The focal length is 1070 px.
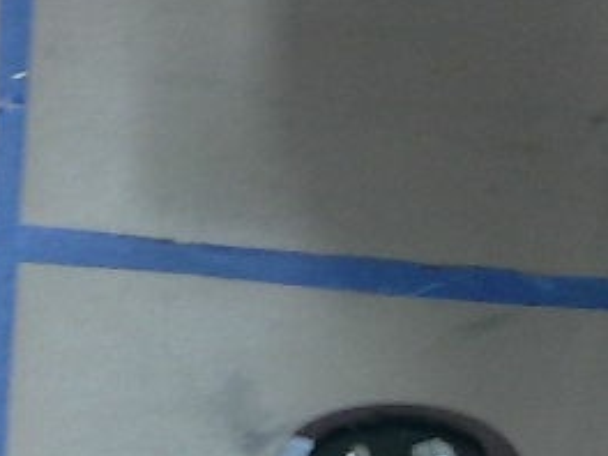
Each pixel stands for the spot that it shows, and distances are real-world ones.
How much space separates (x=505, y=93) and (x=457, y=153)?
0.074ft

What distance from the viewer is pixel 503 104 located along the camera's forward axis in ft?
1.032

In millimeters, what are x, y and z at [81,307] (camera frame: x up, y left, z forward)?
(-24, 67, 320)

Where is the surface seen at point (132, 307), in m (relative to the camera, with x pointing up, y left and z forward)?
(-0.024, 0.052, 0.320)

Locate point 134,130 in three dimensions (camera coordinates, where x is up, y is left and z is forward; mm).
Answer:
(29, 49, 311)

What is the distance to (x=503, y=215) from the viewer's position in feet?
1.049

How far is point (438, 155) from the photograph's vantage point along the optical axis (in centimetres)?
31.6

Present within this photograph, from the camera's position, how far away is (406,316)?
1.062 ft

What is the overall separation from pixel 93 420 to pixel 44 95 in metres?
0.099

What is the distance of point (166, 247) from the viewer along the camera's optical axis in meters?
0.316

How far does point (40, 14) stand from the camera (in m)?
0.305

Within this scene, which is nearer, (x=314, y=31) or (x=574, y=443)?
(x=314, y=31)

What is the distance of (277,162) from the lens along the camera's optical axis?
0.315 m

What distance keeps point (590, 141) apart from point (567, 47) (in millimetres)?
29

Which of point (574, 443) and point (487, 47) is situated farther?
point (574, 443)

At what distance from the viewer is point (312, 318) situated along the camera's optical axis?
1.058ft

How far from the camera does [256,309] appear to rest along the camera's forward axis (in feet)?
1.055

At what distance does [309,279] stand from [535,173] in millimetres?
75

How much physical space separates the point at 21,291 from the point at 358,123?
112 millimetres

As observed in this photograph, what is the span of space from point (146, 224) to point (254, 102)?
1.90 inches
